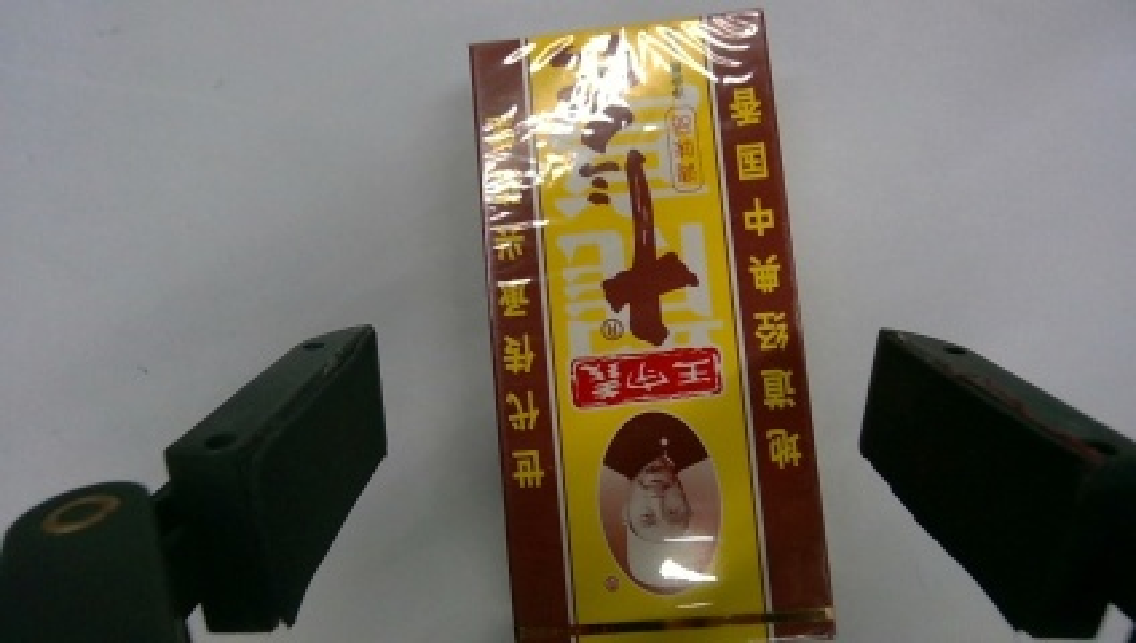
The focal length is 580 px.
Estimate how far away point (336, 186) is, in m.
0.144
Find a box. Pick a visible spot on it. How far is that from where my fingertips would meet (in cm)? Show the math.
Where the fingertips would meet: at (617, 360), depth ≈ 11.4 cm
Box: at (665, 529), depth ≈ 10.9 cm
Ahead = object depth - fingertip depth = 10.9 - 11.4 = -0.5 cm
Right of the fingertips ≈ 0.9 cm
Down from the fingertips ≈ 3.2 cm
Distance = √(ahead² + right² + down²) = √((-0.5)² + 0.9² + 3.2²) = 3.4 cm
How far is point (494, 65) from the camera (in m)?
0.119
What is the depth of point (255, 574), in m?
0.065
